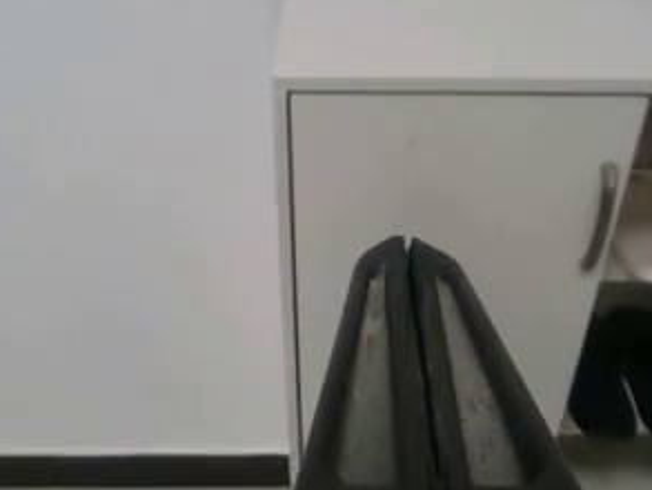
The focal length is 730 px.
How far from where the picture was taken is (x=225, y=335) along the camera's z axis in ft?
2.776

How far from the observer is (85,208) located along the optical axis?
75.4 cm

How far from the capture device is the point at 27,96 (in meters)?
0.691

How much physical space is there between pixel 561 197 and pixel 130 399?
0.623 m

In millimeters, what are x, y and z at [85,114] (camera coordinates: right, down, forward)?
(-223, -120, 701)

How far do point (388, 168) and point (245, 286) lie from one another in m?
0.391

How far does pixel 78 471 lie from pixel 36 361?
0.183 m

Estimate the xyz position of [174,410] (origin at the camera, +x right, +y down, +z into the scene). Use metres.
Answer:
(-0.189, 0.209, 0.915)

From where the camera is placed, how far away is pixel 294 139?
1.424 feet

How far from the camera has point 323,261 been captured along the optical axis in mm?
483

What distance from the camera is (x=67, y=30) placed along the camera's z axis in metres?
0.660

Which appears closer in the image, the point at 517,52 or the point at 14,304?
the point at 517,52

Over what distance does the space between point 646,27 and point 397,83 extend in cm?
20.6

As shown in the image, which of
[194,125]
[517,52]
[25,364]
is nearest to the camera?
[517,52]

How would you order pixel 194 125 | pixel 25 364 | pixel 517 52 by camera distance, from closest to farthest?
pixel 517 52, pixel 194 125, pixel 25 364

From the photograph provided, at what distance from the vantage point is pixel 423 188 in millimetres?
460

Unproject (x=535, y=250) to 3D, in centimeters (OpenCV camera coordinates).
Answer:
(14.2, 0.4, 49.3)

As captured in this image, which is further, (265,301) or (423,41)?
(265,301)

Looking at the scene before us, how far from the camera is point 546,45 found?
46.9 centimetres

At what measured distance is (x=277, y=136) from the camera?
1.410 feet

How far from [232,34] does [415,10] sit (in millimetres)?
195

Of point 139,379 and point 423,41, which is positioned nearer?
point 423,41

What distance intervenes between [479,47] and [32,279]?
21.95 inches
